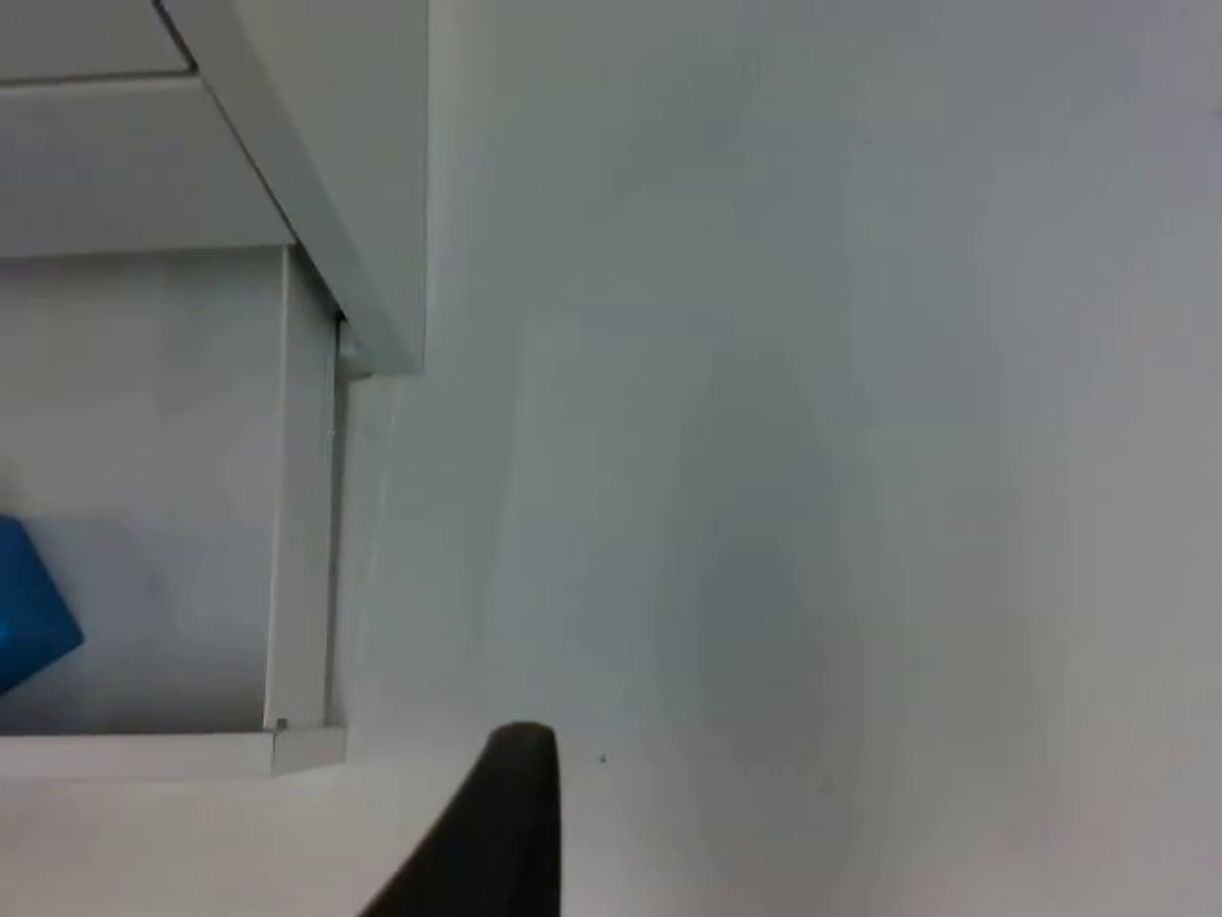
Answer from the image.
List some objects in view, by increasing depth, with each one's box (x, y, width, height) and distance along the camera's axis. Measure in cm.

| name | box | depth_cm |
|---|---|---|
| white drawer cabinet | [0, 76, 292, 184] | 30.3 |
| white drawer cabinet | [0, 248, 342, 531] | 43.1 |

